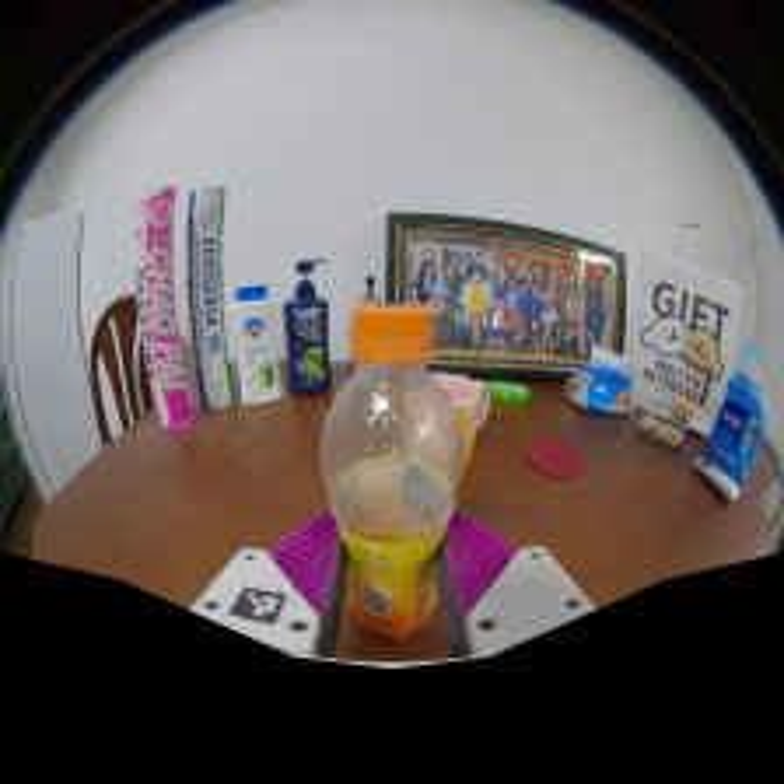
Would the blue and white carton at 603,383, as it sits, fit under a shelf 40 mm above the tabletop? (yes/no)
no
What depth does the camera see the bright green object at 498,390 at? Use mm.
The bright green object at 498,390 has a depth from the camera of 552 mm.
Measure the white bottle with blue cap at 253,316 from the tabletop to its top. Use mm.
The white bottle with blue cap at 253,316 stands 197 mm high.
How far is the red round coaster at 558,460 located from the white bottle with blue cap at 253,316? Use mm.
Between the red round coaster at 558,460 and the white bottle with blue cap at 253,316, the distance is 516 mm.
